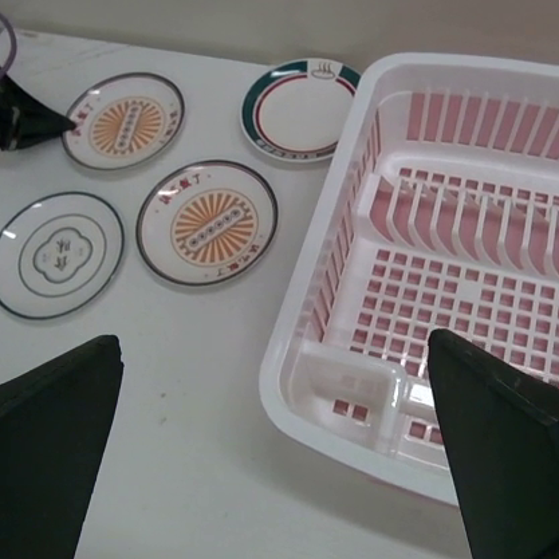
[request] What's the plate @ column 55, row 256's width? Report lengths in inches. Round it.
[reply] 7
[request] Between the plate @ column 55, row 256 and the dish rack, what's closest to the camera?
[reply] dish rack
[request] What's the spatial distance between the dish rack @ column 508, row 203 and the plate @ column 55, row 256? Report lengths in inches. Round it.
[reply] 21
